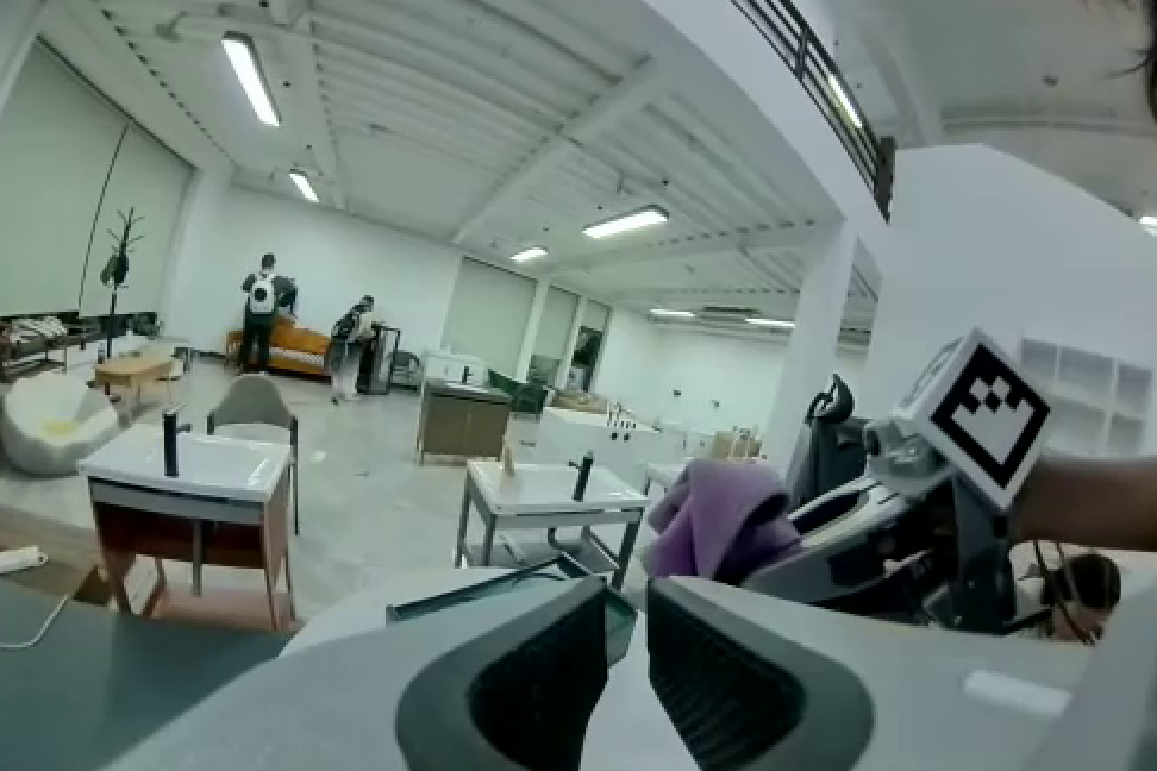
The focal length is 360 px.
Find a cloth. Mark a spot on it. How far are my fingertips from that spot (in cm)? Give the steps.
Where the fingertips would meet: pixel (656, 569), depth ≈ 11.0 cm
Cloth: pixel (710, 515), depth ≈ 17.7 cm
Ahead = object depth - fingertip depth = 17.7 - 11.0 = 6.7 cm
Right of the fingertips ≈ 3.2 cm
Down from the fingertips ≈ 0.3 cm
Distance = √(ahead² + right² + down²) = √(6.7² + 3.2² + 0.3²) = 7.4 cm
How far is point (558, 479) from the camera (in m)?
1.445
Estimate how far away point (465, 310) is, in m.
4.607
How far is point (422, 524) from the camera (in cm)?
207.8
